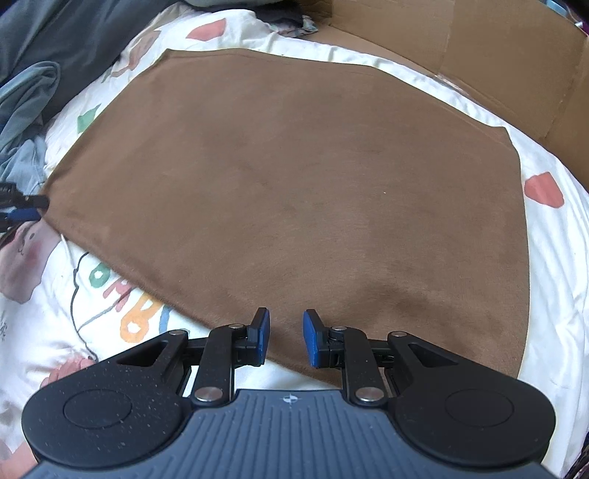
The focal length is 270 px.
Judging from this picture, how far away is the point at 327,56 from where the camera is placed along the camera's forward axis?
334 millimetres

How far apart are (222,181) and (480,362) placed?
0.811ft

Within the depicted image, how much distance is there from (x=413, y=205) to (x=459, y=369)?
0.161 m

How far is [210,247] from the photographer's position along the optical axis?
0.202 m

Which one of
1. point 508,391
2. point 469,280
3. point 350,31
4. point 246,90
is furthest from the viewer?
point 350,31

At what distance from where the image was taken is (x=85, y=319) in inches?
7.34

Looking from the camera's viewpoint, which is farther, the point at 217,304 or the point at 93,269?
the point at 93,269

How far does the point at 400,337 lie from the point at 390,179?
158 mm

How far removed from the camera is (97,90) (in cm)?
39.7

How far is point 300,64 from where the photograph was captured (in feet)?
1.005

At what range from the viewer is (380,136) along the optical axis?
236 mm

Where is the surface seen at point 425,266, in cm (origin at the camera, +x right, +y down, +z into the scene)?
(9.2, 1.2, 17.6)

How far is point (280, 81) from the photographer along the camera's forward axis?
0.292 meters

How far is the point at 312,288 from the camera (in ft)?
0.589

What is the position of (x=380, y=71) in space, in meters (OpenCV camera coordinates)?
(0.112, -0.227, 0.284)

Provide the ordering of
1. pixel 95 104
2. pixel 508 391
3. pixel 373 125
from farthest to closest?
pixel 95 104 > pixel 373 125 > pixel 508 391

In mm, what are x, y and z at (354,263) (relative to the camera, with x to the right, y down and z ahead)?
(42, 10, 183)

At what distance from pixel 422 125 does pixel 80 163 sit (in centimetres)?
42.7

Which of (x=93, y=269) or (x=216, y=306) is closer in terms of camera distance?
(x=216, y=306)

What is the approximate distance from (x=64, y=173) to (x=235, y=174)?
0.277 m

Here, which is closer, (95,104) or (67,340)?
(67,340)

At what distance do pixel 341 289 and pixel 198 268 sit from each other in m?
0.104

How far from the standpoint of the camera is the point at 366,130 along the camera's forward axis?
240mm
